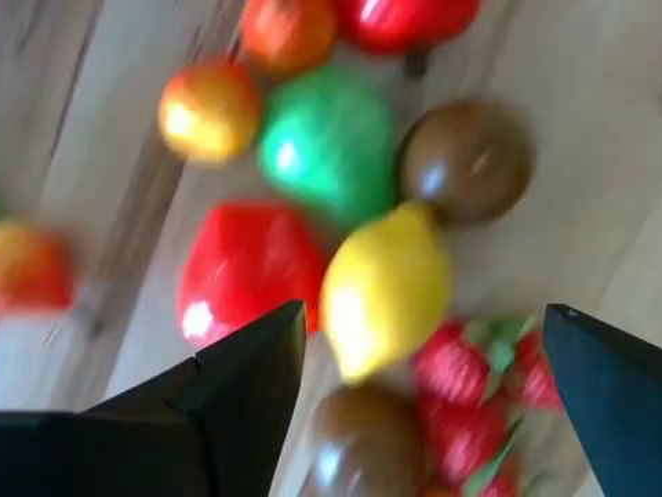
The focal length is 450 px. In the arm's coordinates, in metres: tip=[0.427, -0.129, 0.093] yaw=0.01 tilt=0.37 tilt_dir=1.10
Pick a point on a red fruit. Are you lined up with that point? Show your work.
Red fruit: at (392, 26)
Spot straight below the gripper: (395, 307)
Error right in the picture: about 0.000 m
Error up in the picture: about 0.094 m
Picture right, in the arm's axes = (cos(yaw), sin(yaw)) = (cos(0.01), sin(0.01)) = (1.000, 0.010)
Picture up, in the arm's axes = (-sin(yaw), cos(yaw)) = (-0.010, 1.000)
Move = error right * picture right + error up * picture up = 0.000 * (1.000, 0.010) + 0.094 * (-0.010, 1.000) = (-0.001, 0.094) m
New position = tip + move = (0.427, -0.129) + (-0.001, 0.094) = (0.426, -0.035) m
Distance to move = sqrt((-0.001)^2 + 0.094^2) = 0.094 m
Lined up (within 0.02 m)? 0.094 >= 0.02, so no
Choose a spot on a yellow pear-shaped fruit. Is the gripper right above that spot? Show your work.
Yellow pear-shaped fruit: at (389, 276)
Spot straight below the gripper: (395, 307)
Error right in the picture: about -0.002 m
Error up in the picture: about 0.010 m
Picture right, in the arm's axes = (cos(yaw), sin(yaw)) = (cos(0.01), sin(0.01)) = (1.000, 0.010)
Picture up, in the arm's axes = (-sin(yaw), cos(yaw)) = (-0.010, 1.000)
Move = error right * picture right + error up * picture up = -0.002 * (1.000, 0.010) + 0.010 * (-0.010, 1.000) = (-0.002, 0.010) m
New position = tip + move = (0.427, -0.129) + (-0.002, 0.010) = (0.425, -0.119) m
Distance to move = sqrt((-0.002)^2 + 0.010^2) = 0.010 m
Lined up (within 0.02 m)? 0.010 < 0.02, so yes
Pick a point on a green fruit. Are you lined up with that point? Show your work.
Green fruit: at (328, 126)
Spot straight below the gripper: (395, 307)
Error right in the picture: about -0.021 m
Error up in the picture: about 0.060 m
Picture right, in the arm's axes = (cos(yaw), sin(yaw)) = (cos(0.01), sin(0.01)) = (1.000, 0.010)
Picture up, in the arm's axes = (-sin(yaw), cos(yaw)) = (-0.010, 1.000)
Move = error right * picture right + error up * picture up = -0.021 * (1.000, 0.010) + 0.060 * (-0.010, 1.000) = (-0.022, 0.060) m
New position = tip + move = (0.427, -0.129) + (-0.022, 0.060) = (0.405, -0.069) m
Distance to move = sqrt((-0.022)^2 + 0.060^2) = 0.064 m
Lined up (within 0.02 m)? 0.064 >= 0.02, so no
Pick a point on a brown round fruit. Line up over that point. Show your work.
Brown round fruit: at (466, 152)
Spot straight below the gripper: (395, 307)
Error right in the picture: about 0.025 m
Error up in the picture: about 0.052 m
Picture right, in the arm's axes = (cos(yaw), sin(yaw)) = (cos(0.01), sin(0.01)) = (1.000, 0.010)
Picture up, in the arm's axes = (-sin(yaw), cos(yaw)) = (-0.010, 1.000)
Move = error right * picture right + error up * picture up = 0.025 * (1.000, 0.010) + 0.052 * (-0.010, 1.000) = (0.024, 0.052) m
New position = tip + move = (0.427, -0.129) + (0.024, 0.052) = (0.451, -0.077) m
Distance to move = sqrt(0.024^2 + 0.052^2) = 0.057 m
Already lined up (within 0.02 m)? 0.057 >= 0.02, so no
